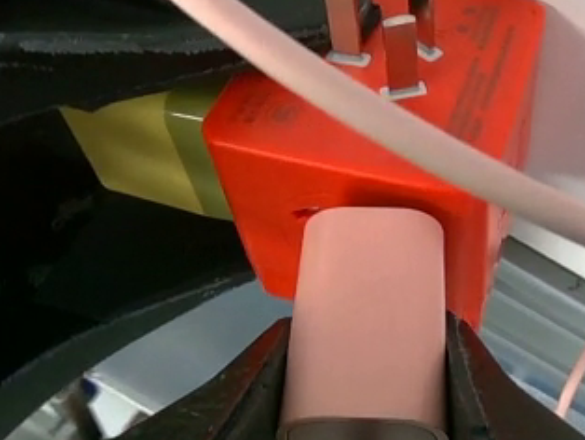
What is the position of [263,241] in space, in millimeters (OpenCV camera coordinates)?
(-6, 5, 163)

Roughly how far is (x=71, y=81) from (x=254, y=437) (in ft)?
0.239

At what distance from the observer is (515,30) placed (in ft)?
0.495

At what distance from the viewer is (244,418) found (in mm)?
97

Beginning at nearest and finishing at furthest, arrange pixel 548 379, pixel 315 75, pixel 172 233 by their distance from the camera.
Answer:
1. pixel 315 75
2. pixel 172 233
3. pixel 548 379

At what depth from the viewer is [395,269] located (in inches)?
4.88

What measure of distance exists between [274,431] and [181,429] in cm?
3.0

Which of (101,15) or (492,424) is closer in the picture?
(492,424)

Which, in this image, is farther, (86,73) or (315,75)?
(86,73)

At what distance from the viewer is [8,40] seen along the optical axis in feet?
0.424

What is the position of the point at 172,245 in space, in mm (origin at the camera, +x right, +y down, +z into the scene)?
(-32, 7, 202)

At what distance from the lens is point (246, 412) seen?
97 millimetres

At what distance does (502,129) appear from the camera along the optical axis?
136 mm

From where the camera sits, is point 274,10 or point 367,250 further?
point 274,10

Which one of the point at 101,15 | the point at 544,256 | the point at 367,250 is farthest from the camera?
the point at 544,256

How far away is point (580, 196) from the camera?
196 millimetres

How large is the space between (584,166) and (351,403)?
111 mm

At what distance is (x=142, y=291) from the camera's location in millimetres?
192

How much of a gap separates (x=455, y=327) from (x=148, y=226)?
0.105m

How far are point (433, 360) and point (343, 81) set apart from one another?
51 mm

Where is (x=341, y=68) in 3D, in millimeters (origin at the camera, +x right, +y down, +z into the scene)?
(10, -31, 152)

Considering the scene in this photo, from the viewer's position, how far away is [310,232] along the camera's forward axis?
0.449ft

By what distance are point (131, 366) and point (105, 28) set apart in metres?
0.522
